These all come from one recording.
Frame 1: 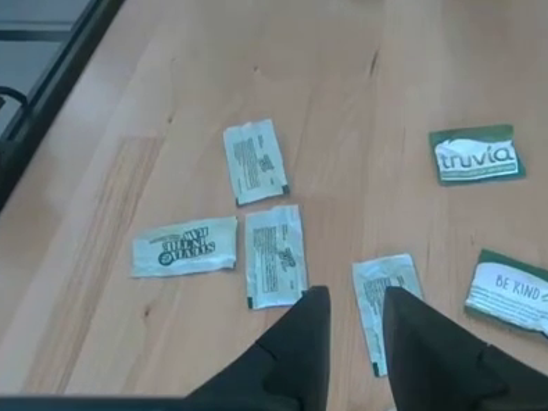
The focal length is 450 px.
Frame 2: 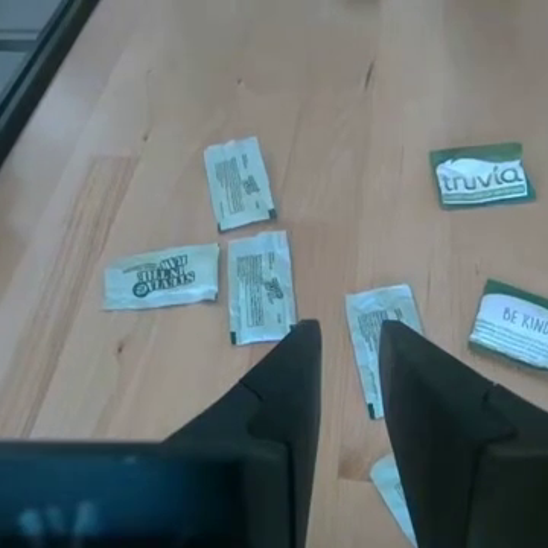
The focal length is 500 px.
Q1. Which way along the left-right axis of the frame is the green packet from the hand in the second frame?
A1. right

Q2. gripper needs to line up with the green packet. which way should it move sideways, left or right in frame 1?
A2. right

